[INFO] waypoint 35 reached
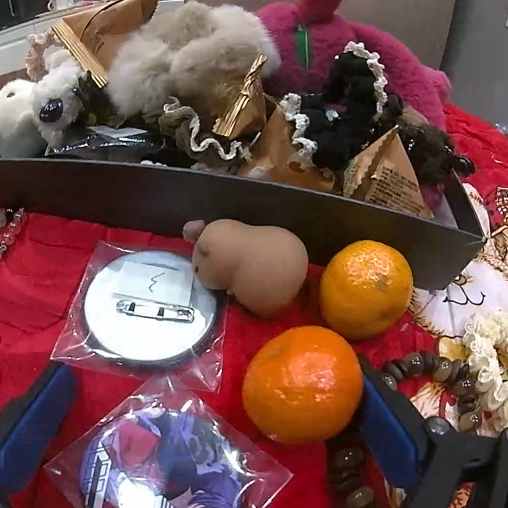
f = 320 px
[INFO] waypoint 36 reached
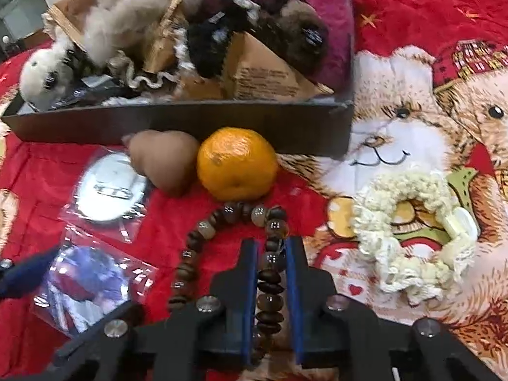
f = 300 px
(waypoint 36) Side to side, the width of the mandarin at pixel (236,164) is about 4.1 cm.
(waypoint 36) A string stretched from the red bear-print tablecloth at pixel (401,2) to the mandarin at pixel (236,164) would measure 24.7 cm.
